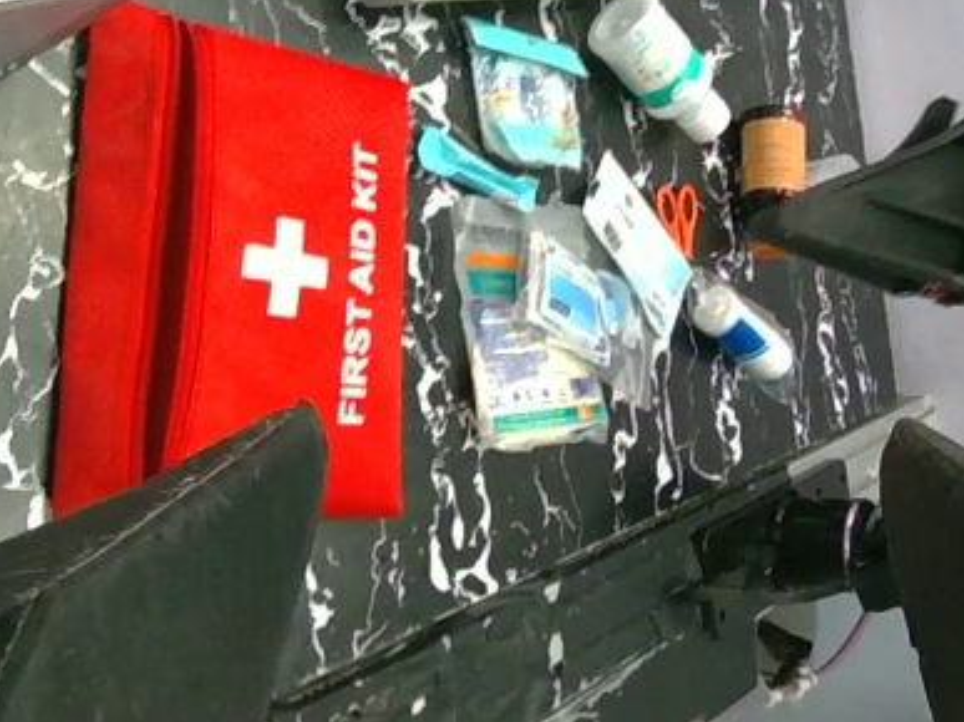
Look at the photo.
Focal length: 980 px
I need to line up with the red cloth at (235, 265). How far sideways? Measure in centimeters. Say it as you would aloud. thirteen centimetres to the left
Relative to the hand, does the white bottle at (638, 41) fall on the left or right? right
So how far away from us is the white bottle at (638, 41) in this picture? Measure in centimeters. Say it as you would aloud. fifty-four centimetres
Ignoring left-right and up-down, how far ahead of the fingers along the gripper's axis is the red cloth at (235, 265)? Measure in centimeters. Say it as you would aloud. fifteen centimetres
